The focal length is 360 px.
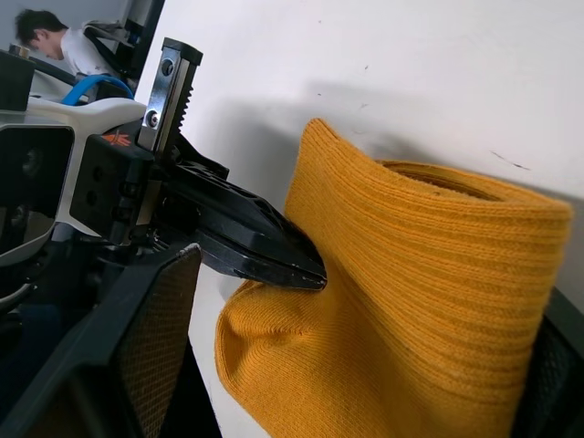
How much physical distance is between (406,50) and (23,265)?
167 mm

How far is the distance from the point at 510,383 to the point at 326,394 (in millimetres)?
51

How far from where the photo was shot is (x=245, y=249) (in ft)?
0.421

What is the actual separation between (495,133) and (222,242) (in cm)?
9.4

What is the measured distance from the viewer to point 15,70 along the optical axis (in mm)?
116

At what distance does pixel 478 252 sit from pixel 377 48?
10.5cm

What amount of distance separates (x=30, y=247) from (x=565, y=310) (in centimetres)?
16.1

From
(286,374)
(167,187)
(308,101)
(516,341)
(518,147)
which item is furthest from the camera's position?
(308,101)

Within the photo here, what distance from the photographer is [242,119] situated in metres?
0.218

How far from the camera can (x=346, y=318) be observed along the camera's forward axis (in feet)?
0.348

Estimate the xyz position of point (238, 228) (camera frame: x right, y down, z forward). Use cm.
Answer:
(-1.9, 0.4, 12.7)

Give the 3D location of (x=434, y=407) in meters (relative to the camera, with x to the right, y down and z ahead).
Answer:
(0.029, 0.038, 0.071)

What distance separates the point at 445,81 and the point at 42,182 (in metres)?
0.141

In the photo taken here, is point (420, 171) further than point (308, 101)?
No

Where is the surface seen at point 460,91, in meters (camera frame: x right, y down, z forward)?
(0.051, -0.038, 0.106)

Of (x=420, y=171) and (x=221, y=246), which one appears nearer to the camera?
(x=420, y=171)

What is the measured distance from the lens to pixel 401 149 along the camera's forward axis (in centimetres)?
11.9

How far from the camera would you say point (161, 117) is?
0.429 ft

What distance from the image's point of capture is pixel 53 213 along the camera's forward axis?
13.4 cm

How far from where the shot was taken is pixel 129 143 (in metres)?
0.138

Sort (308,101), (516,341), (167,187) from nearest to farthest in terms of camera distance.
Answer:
(516,341), (167,187), (308,101)

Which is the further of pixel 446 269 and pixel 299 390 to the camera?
pixel 299 390

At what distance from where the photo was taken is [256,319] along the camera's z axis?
0.125 m
